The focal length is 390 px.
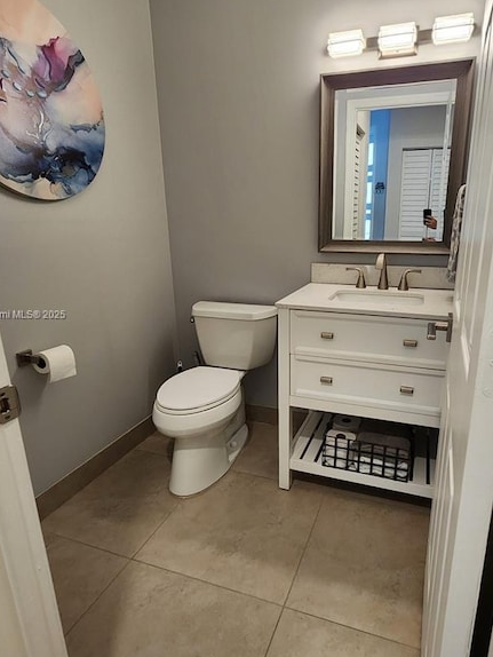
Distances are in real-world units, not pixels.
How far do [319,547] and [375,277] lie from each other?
3.96 feet

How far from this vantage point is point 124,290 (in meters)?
2.05

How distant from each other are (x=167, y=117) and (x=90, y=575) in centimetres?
212

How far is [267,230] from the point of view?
206 cm

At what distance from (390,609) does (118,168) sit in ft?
6.90

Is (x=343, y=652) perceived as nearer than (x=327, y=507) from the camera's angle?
Yes

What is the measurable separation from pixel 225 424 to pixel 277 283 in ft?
2.57

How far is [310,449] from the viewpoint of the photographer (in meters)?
1.87

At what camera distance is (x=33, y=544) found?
77cm

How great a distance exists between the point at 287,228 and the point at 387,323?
2.70 ft

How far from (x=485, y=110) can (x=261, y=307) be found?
4.62 ft

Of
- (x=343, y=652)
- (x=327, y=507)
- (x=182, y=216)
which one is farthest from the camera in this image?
(x=182, y=216)

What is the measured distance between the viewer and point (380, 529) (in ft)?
5.15

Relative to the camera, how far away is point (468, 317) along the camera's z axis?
69cm

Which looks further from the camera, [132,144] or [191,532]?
[132,144]

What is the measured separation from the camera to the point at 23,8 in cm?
145

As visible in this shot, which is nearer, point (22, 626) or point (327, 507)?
point (22, 626)

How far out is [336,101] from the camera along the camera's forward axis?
1.75 m

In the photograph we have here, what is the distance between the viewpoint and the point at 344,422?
75.7 inches

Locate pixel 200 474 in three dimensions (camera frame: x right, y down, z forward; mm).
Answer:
(-199, 667, 1854)

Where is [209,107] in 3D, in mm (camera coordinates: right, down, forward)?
(-180, -1149, 2011)

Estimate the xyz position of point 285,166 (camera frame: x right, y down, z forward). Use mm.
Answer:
(204, -819, 1932)

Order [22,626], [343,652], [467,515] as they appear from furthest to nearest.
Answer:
1. [343,652]
2. [22,626]
3. [467,515]
